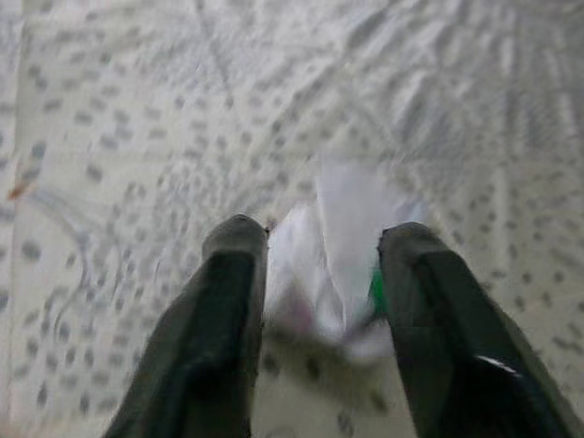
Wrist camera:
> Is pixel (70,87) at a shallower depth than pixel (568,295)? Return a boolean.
true
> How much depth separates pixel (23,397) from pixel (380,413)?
30 mm
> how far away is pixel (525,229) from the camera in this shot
242 mm
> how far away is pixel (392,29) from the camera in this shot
349 mm
